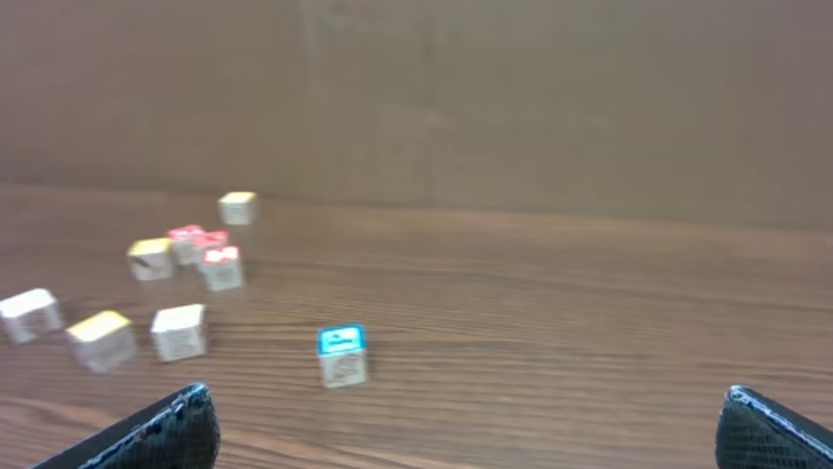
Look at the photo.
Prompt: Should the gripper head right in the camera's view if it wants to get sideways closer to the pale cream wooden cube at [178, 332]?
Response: No.

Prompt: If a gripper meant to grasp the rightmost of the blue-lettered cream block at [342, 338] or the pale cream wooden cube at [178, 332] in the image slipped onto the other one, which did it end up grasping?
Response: The pale cream wooden cube.

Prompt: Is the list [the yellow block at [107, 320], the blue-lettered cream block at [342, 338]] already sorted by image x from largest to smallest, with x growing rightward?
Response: No.

